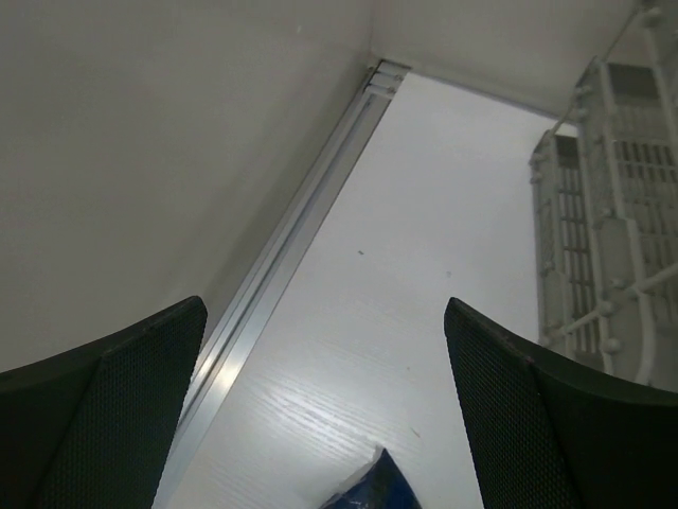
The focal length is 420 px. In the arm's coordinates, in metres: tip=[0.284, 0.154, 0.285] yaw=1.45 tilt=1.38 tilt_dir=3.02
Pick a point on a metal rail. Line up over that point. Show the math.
Metal rail: at (286, 255)
Where the gripper would land: (328, 414)
Error right in the image ≈ -0.052 m
Error up in the image ≈ 0.174 m
Image right, in the arm's axes = (cos(yaw), sin(yaw)) = (cos(1.45), sin(1.45)) = (0.121, 0.993)
Image up, in the arm's axes = (-sin(yaw), cos(yaw)) = (-0.993, 0.121)
Move = error right * image right + error up * image up = -0.052 * (0.121, 0.993) + 0.174 * (-0.993, 0.121) = (-0.179, -0.031) m
New position = tip + move = (0.284, 0.154) + (-0.179, -0.031) = (0.105, 0.123) m
Distance to move = sqrt((-0.179)^2 + (-0.031)^2) = 0.182 m
Lined up before moving (within 0.02 m)? 0.182 >= 0.02, so no
